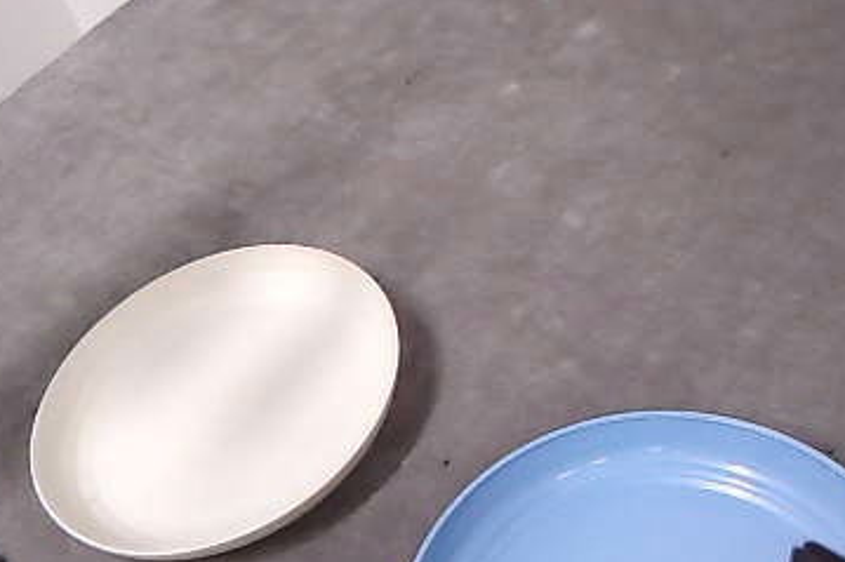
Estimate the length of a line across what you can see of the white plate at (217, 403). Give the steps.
Physical size ~ 20.0 cm
Edge pixels: (50, 515), (385, 292)
Size in pixels = sqrt((385 - 50)**2 + (515 - 292)**2) = 402 px
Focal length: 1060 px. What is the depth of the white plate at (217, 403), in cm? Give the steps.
Distance from the camera = focal length * physical size / size in pixels = 1060 * 20.0 / 402 = 52.7 cm
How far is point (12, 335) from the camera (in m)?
0.657
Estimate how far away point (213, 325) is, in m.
0.601
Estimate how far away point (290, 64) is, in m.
0.780
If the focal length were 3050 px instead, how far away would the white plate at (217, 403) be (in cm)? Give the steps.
Distance from the camera = focal length * physical size / size in pixels = 3050 * 20.0 / 402 = 151.7 cm
